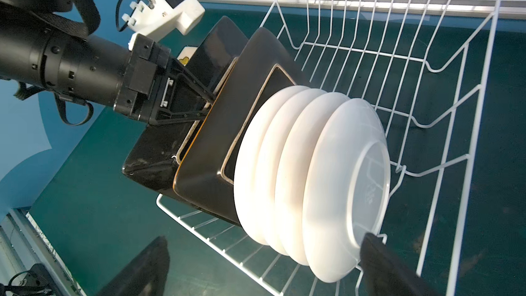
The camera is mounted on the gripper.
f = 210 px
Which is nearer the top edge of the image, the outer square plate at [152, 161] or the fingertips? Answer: the outer square plate at [152, 161]
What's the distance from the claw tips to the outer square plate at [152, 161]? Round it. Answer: 17 centimeters
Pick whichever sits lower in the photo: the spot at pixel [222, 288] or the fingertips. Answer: the spot at pixel [222, 288]
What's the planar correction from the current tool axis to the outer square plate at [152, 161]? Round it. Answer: left: 11 centimeters; down: 5 centimeters
